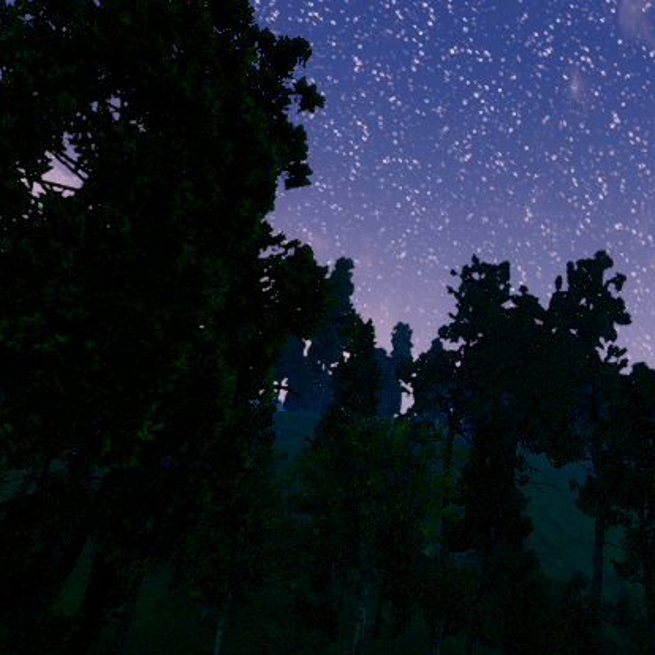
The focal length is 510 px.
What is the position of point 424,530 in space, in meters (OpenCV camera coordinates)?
(8.27, 16.43, 42.13)

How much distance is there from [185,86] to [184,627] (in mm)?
56022

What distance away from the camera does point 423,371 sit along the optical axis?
73.2m

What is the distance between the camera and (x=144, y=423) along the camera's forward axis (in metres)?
9.03

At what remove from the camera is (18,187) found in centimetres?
1088

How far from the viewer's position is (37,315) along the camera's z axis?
8.36m

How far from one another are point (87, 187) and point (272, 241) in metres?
14.3

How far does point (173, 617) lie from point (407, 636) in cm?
2725

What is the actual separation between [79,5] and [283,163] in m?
11.2

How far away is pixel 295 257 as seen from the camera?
64.6 feet

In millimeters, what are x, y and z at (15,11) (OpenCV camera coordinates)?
(-7171, -7424, 12273)

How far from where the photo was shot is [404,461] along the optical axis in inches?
1751

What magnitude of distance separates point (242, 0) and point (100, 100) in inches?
243

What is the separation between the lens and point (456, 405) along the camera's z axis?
2975 inches

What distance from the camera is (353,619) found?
67.0m

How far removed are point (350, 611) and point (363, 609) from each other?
27.3 metres

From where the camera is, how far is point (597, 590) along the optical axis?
227ft

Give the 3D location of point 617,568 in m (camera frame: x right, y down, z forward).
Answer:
(30.56, 25.00, 51.46)
